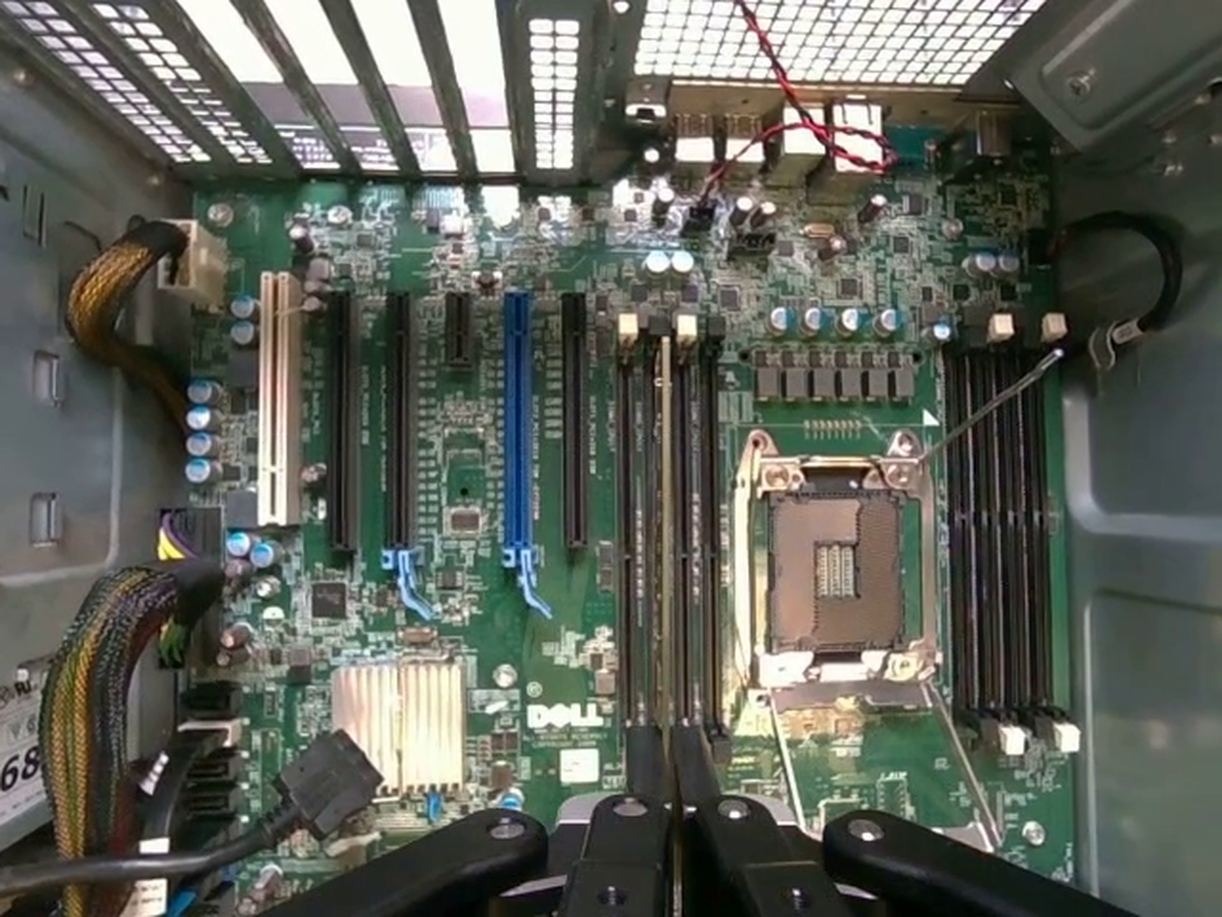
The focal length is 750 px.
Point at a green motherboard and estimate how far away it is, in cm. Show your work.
Location: (485, 679)
Endpoints: (224, 523), (959, 505)
Apparent size = sqrt((959 - 224)**2 + (523 - 505)**2) = 735 px
Actual size ~ 26.8 cm
Depth = focal length * actual size / apparent size = 750 * 26.8 / 735 = 27.3 cm
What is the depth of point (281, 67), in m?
0.203
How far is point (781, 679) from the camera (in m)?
0.273
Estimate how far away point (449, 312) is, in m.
0.267
